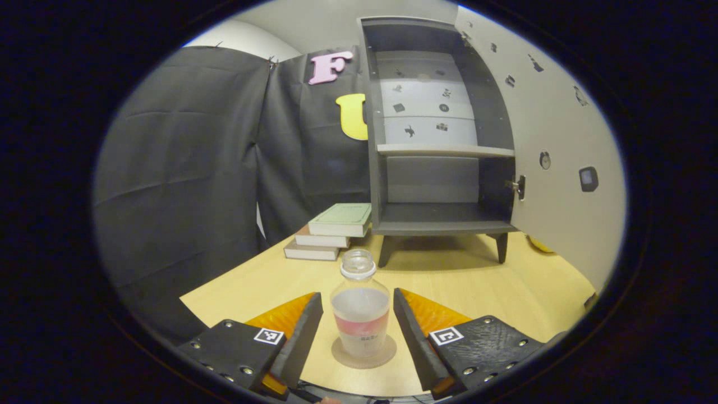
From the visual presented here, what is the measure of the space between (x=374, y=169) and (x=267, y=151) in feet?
2.76

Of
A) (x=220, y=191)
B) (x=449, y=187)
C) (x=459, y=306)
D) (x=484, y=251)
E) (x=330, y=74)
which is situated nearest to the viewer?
(x=459, y=306)

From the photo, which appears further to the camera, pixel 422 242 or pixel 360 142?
pixel 360 142

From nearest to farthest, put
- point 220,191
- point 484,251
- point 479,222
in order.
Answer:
point 479,222 → point 484,251 → point 220,191

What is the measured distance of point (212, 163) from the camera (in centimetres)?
66.9

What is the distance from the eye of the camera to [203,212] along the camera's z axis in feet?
2.09

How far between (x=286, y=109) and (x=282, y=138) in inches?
9.12

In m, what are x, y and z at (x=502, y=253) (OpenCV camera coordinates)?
(0.417, 0.162, 0.371)

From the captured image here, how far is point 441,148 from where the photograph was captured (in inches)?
13.85

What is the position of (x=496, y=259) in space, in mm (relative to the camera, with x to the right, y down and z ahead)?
(431, 196, 405)

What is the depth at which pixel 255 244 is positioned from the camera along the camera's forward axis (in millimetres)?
932

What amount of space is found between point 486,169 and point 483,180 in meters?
0.06

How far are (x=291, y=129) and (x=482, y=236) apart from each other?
1.14 m

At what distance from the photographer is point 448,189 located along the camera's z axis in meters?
0.60

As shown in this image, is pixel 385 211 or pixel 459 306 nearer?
pixel 459 306

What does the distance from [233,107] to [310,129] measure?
1.739ft

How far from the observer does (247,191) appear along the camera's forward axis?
892mm

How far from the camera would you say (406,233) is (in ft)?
1.31

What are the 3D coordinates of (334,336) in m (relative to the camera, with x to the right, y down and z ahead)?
(-0.043, 0.277, 0.239)

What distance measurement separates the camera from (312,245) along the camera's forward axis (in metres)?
0.58

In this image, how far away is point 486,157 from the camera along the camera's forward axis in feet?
1.53

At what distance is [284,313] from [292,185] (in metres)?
0.98

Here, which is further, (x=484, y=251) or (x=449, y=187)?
(x=449, y=187)
